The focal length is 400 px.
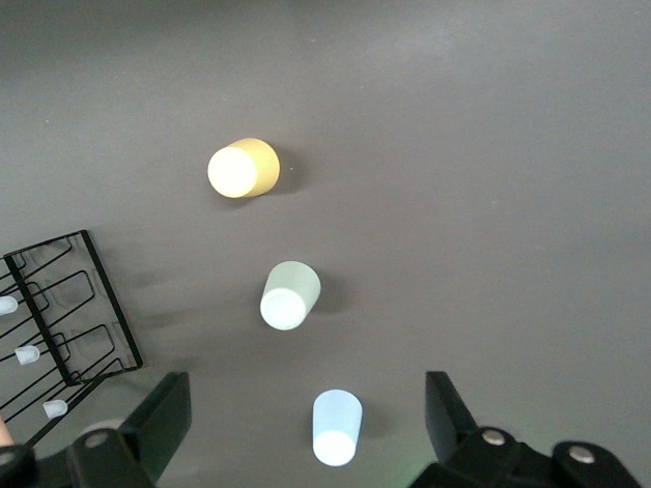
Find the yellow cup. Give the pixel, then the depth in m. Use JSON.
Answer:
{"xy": [241, 168], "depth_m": 0.452}

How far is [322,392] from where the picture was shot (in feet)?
2.026

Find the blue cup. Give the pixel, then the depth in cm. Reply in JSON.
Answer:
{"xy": [336, 428], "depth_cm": 53.9}

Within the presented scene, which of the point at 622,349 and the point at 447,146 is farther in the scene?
the point at 622,349

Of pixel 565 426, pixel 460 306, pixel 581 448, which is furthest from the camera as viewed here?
pixel 565 426

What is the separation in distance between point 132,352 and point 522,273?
0.590 meters

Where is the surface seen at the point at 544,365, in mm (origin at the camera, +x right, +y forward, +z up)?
(321, 581, -177)

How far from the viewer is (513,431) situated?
614 mm

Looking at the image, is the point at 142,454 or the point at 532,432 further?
the point at 532,432

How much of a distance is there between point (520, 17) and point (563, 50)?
65 mm

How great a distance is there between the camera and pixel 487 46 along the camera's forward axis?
0.478 meters

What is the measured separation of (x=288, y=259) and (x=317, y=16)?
31.2 centimetres

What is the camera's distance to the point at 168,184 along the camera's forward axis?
549 millimetres

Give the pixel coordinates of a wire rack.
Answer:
(64, 316)

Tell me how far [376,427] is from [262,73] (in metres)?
0.543

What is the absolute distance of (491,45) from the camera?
47.8cm

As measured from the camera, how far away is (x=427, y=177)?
0.523 meters

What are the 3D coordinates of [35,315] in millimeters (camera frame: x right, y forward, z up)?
(-442, 607, -109)

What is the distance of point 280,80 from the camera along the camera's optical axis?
19.85 inches

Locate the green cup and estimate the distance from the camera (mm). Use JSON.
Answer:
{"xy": [289, 295], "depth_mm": 484}

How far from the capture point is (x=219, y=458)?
66.3 centimetres
